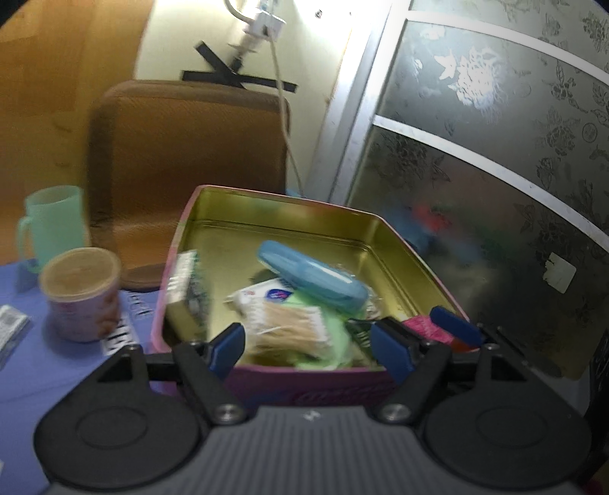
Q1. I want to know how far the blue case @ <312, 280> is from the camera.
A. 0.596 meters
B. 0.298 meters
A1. B.

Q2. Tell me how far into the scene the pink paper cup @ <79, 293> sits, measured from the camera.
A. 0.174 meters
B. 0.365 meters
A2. A.

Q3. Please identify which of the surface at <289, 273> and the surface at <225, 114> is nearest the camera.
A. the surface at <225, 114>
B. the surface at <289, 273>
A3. B.

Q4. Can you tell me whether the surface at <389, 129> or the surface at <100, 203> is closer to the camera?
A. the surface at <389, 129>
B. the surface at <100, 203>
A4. B.

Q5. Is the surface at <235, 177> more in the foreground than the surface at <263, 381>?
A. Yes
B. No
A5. B.

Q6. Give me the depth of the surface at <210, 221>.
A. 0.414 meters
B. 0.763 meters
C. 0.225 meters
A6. A.

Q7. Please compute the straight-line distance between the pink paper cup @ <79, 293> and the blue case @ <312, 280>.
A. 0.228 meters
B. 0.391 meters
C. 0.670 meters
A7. A.

